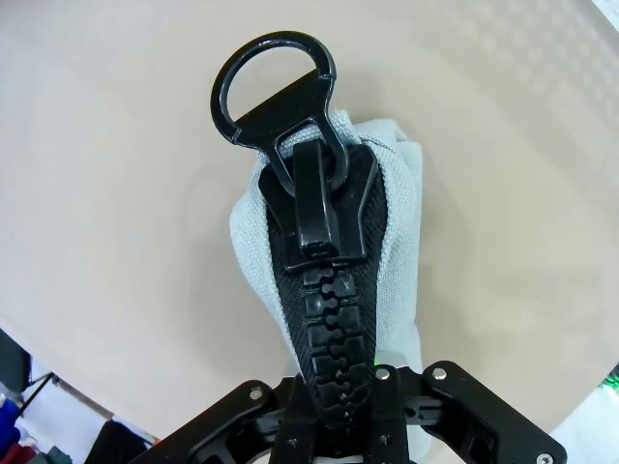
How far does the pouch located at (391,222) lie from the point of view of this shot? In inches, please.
4.0
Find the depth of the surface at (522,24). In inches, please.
5.3
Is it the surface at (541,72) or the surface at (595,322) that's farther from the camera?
surface at (595,322)
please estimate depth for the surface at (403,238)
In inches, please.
4.4
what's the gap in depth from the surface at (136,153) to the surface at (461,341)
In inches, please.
1.3
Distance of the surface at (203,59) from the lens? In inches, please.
5.9
